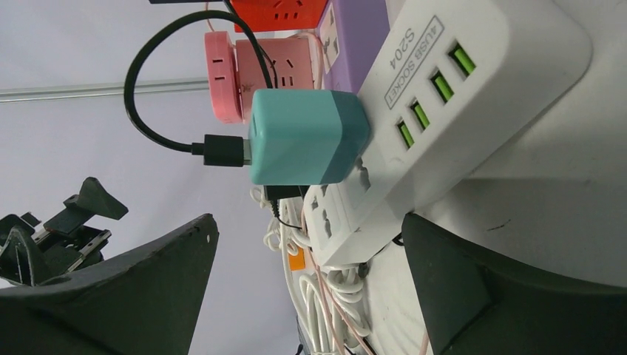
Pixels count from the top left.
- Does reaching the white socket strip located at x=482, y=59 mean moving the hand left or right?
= right
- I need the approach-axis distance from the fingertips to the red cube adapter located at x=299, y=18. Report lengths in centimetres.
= 14.2
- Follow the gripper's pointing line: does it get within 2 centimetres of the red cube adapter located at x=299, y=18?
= no
